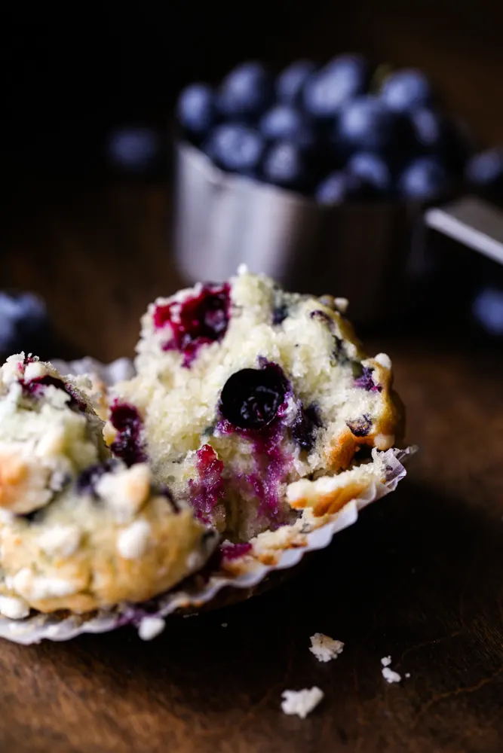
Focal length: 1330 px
Q: Does the blueberry muffin at pixel (254,403) measure less than 3 in from side to side? Write 1 for yes and 0 for no.
A: 1
Q: How far is the blueberry muffin at pixel (254,403) from where the picture was taken?
A: Maybe 10.6 in.
Q: Quick one: is the blueberry at pixel (253,397) under 1 in wide? Write 1 for yes and 0 for no.
A: 1
